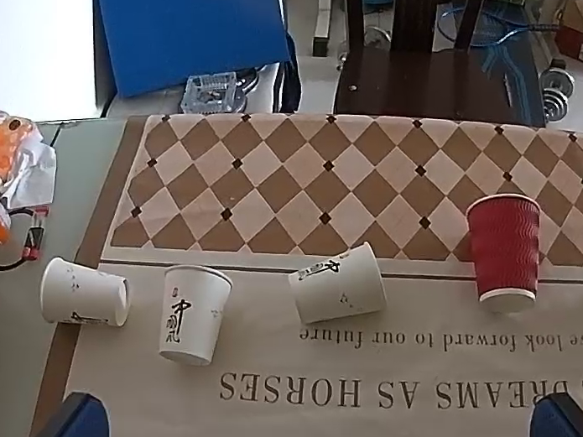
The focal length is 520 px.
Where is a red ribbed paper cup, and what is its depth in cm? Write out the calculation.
Location: (503, 250)
Opposite edges: (503, 193), (503, 310)
Apparent size = 310 - 193 = 117 px
Real size: about 12.6 cm
Distance from the camera = focal length * real size / apparent size = 520 * 12.6 / 117 = 56.0 cm
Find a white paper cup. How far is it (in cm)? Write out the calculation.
Location: (338, 283)
Opposite edges: (294, 300), (381, 274)
Apparent size = sqrt((381 - 294)^2 + (300 - 274)^2) = 91 px
Real size: about 8.9 cm
Distance from the camera = focal length * real size / apparent size = 520 * 8.9 / 91 = 50.9 cm
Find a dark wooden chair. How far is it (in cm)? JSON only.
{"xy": [422, 13], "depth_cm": 124.8}
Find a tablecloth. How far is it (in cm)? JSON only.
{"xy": [397, 433], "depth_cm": 48.0}
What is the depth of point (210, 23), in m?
1.15
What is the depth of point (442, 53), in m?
1.34
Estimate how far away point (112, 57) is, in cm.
111.4
